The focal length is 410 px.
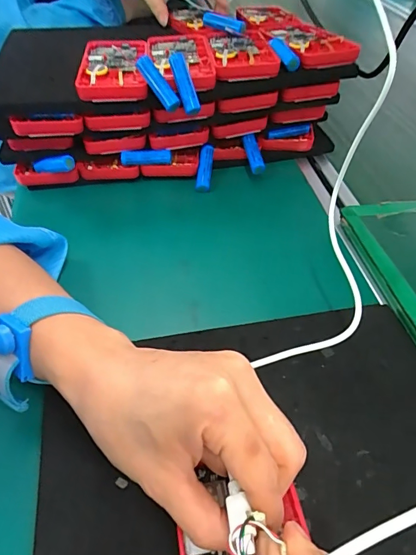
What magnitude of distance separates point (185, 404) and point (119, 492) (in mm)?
95

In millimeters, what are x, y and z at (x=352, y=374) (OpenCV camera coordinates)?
(97, 65, 273)

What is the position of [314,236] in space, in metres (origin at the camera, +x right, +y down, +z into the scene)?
(0.098, -0.038, 0.374)

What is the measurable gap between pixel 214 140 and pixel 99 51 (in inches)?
5.79

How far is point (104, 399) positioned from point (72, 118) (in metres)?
0.286

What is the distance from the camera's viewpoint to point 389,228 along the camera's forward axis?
0.362 metres

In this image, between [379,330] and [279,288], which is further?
[279,288]

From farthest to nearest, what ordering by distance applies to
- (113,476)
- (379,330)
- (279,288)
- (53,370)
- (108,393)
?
(279,288)
(379,330)
(113,476)
(53,370)
(108,393)

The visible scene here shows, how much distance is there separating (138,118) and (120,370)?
26.9 centimetres

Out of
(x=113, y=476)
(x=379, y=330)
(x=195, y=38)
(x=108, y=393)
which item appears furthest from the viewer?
(x=195, y=38)

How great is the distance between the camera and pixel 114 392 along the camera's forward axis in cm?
18.4

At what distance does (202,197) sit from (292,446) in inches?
11.80

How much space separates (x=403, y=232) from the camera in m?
0.360

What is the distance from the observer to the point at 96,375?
193mm

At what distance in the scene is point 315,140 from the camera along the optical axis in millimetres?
471

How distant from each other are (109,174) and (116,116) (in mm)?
69

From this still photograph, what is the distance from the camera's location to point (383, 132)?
509 mm

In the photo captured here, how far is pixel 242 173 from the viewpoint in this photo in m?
0.463

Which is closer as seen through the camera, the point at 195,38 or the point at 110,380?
the point at 110,380

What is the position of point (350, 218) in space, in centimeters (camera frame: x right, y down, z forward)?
(13.1, -5.4, 37.3)

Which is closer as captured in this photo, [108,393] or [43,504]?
[108,393]

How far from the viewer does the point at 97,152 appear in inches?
16.18

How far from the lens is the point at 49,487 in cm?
22.4
